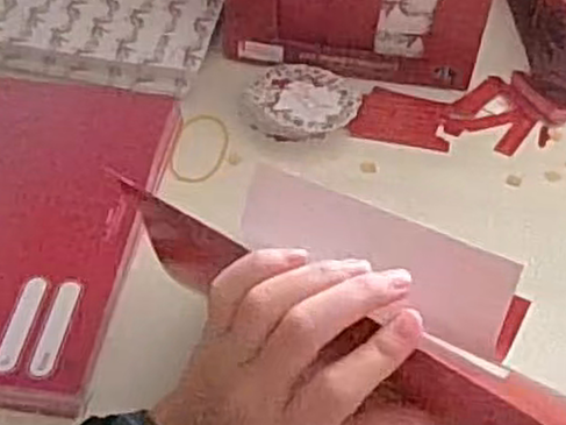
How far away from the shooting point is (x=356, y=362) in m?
0.30

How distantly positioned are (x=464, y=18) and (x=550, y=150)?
0.12 meters

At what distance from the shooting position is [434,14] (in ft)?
2.17

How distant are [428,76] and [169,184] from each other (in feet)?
0.78

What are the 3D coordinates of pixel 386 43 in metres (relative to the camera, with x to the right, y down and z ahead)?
(0.081, -0.133, 0.681)

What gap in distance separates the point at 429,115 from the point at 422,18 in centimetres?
7.5

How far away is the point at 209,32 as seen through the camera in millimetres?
696

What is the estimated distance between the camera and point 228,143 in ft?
2.08

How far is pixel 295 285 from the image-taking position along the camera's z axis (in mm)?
309

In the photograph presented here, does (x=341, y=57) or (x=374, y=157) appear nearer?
(x=374, y=157)

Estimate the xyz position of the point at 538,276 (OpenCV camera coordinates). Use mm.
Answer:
(166, 41, 562)

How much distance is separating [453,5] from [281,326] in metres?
0.42

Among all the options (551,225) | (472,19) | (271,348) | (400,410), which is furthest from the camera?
(472,19)

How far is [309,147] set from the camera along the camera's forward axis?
2.067 feet

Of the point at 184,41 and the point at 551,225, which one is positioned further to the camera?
the point at 184,41

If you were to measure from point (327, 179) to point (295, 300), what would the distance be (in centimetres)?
30.7

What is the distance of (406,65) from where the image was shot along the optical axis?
69.2cm

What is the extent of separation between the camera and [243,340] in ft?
1.06

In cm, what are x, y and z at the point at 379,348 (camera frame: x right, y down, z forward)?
(3.4, 4.8, 30.7)

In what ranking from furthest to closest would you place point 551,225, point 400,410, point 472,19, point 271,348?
point 472,19, point 551,225, point 400,410, point 271,348

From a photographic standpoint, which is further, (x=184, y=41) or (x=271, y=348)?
(x=184, y=41)

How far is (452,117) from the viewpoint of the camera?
67.8 cm

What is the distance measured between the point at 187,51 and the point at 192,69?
17mm
